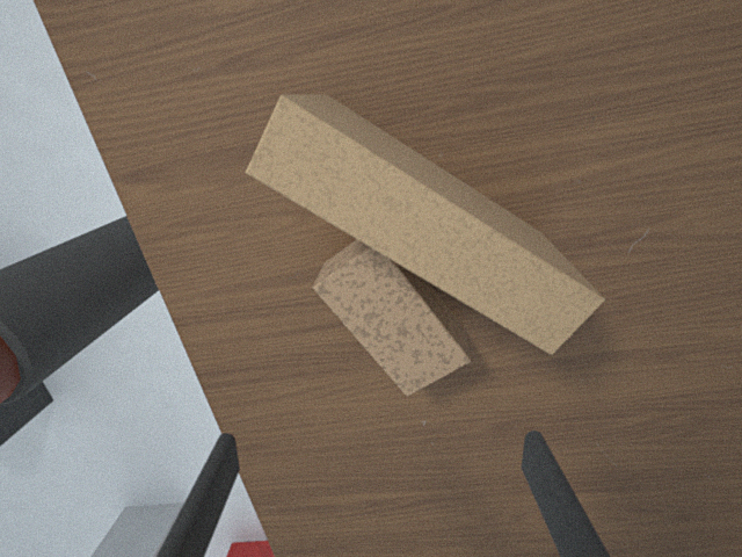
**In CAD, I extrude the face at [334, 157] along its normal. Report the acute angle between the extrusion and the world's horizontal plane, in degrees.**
90

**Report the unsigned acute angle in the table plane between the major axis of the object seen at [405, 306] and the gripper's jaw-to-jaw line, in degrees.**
53

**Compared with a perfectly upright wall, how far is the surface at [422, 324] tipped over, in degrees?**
90

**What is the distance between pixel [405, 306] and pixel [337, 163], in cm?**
10

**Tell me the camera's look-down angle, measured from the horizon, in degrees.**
66

